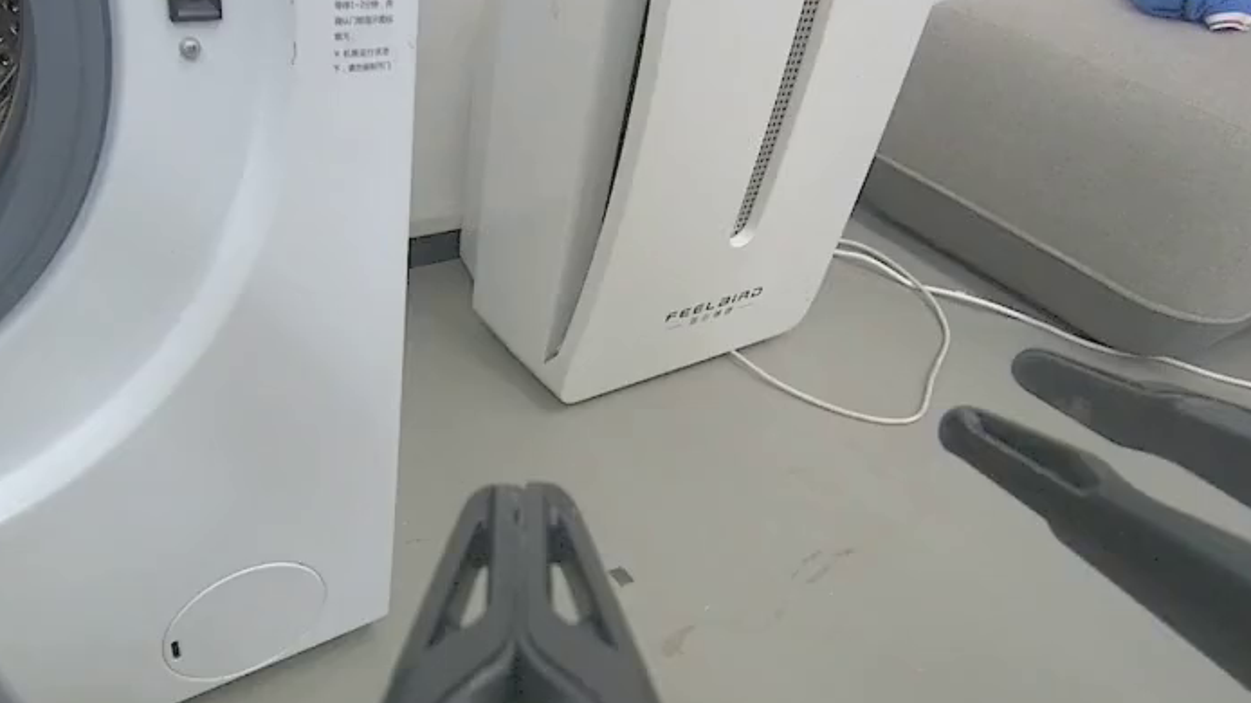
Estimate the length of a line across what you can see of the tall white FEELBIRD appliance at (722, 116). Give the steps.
Physical size: about 41.8 cm
Endpoints: (475, 97), (881, 129)
Apparent size = sqrt((881 - 475)^2 + (129 - 97)^2) = 407 px
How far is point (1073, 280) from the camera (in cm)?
123.5
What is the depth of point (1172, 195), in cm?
111.0
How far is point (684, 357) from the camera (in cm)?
101.0
